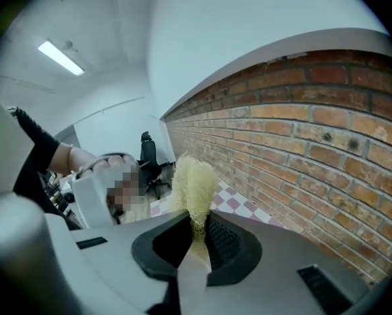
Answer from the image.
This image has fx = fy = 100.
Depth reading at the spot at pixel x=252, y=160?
47.3 cm
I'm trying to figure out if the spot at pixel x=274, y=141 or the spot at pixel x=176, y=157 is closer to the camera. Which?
the spot at pixel x=274, y=141
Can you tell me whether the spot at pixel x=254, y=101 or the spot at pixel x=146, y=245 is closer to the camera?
the spot at pixel x=146, y=245
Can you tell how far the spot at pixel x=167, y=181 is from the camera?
240.8 cm
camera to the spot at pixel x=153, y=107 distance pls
258.1 cm
